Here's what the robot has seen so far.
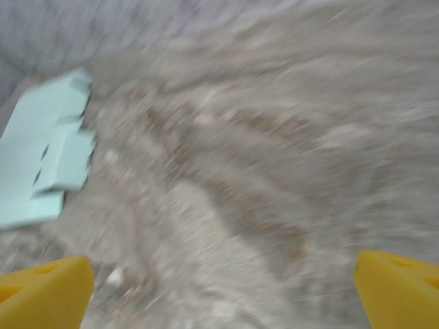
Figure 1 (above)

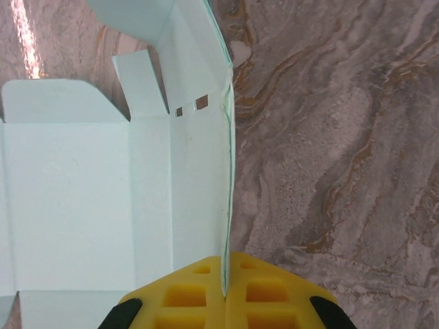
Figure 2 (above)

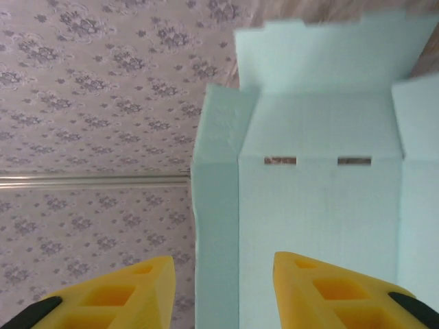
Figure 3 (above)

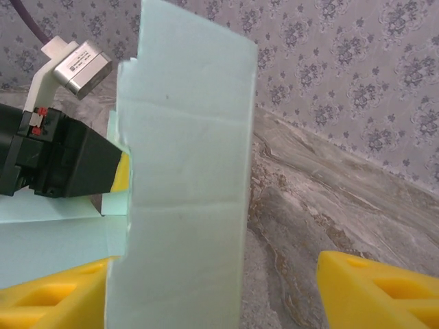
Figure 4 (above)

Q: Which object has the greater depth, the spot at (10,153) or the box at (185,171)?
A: spot at (10,153)
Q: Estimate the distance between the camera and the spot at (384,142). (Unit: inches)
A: 19.4
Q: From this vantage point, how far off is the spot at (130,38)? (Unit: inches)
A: 29.6
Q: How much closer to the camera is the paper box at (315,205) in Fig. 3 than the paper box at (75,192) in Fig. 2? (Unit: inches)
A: 1.9
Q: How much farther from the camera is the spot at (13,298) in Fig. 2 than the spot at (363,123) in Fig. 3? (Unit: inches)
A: 2.4
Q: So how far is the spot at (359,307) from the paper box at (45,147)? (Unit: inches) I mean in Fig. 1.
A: 18.6
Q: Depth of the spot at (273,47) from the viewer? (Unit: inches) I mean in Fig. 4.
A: 22.7
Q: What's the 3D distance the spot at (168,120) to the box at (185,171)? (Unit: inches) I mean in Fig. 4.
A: 0.5
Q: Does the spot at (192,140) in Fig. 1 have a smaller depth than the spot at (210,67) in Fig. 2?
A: no
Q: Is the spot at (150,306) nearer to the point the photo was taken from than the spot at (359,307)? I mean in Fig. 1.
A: no
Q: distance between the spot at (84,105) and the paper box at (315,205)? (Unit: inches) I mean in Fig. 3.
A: 19.5
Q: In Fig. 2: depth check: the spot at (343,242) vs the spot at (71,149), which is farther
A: spot at (343,242)
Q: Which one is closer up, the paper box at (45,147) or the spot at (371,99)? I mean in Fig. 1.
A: spot at (371,99)
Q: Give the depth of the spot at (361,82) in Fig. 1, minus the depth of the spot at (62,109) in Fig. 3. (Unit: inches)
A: -8.6
